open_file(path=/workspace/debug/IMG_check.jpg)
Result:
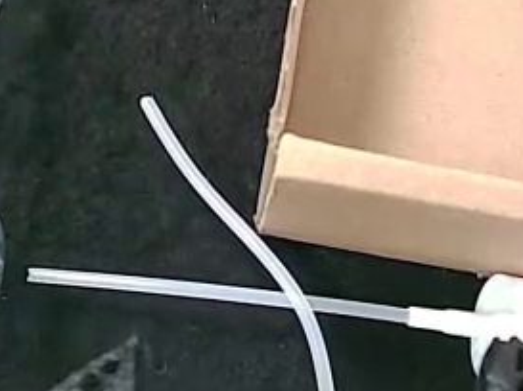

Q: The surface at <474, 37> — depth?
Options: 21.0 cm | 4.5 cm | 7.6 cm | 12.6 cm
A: 21.0 cm
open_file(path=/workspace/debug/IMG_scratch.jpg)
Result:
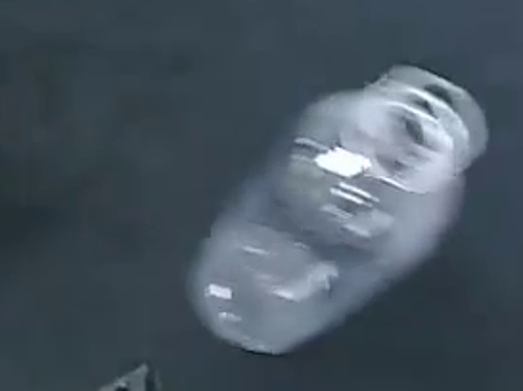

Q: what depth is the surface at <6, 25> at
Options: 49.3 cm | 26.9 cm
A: 26.9 cm
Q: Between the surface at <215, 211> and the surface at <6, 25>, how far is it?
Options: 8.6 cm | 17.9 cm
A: 8.6 cm
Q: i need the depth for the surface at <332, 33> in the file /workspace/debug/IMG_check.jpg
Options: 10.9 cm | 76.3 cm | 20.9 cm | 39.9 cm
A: 20.9 cm
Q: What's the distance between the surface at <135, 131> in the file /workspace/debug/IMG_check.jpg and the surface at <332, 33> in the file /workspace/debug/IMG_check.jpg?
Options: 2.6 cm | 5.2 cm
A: 5.2 cm
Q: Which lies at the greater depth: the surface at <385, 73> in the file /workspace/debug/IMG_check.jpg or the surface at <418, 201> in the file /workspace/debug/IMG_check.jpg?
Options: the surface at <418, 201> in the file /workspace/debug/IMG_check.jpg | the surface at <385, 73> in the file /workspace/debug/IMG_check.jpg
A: the surface at <385, 73> in the file /workspace/debug/IMG_check.jpg
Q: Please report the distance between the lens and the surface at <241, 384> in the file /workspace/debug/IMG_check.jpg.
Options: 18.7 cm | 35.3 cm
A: 18.7 cm
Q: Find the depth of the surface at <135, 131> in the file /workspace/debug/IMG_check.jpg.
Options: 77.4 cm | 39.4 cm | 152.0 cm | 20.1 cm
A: 20.1 cm
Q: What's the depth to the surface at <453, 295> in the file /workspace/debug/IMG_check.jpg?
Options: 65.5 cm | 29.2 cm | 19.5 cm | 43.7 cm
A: 19.5 cm
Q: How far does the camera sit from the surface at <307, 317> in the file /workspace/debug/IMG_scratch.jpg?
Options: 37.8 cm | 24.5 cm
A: 24.5 cm
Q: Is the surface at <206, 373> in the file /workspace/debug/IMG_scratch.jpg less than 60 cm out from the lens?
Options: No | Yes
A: Yes
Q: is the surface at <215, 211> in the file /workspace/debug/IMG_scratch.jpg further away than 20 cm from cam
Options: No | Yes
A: Yes
